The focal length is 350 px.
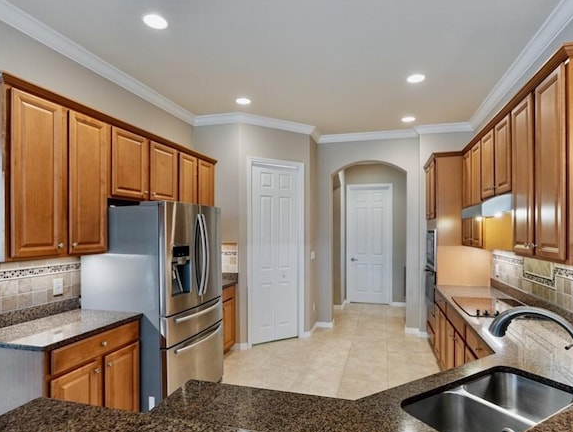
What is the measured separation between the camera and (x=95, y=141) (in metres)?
2.54

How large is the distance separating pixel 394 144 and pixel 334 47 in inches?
102

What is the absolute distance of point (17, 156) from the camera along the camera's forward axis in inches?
79.5

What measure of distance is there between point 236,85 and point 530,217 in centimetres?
273

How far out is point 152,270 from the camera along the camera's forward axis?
258cm

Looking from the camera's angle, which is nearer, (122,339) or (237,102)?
(122,339)

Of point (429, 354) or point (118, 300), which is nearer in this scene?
point (118, 300)

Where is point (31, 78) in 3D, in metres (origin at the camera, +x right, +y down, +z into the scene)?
(-1.76, -0.95, 2.50)

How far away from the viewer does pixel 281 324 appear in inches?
184

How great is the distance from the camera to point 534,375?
1434 millimetres

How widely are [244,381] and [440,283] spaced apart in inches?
93.1

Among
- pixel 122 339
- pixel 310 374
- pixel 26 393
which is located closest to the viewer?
pixel 26 393

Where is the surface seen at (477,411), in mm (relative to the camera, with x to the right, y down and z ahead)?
(727, 744, 1313)

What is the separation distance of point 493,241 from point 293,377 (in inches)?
87.9

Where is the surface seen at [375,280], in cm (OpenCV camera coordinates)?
(174, 126, 683)

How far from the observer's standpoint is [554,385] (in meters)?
1.37

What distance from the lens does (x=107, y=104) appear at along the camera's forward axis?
3.17m

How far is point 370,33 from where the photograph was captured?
2538 millimetres

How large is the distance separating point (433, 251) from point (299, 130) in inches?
90.7

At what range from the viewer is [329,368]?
146 inches

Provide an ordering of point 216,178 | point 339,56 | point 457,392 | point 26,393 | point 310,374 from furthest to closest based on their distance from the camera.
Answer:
point 216,178, point 310,374, point 339,56, point 26,393, point 457,392

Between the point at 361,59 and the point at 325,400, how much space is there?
2.65 m
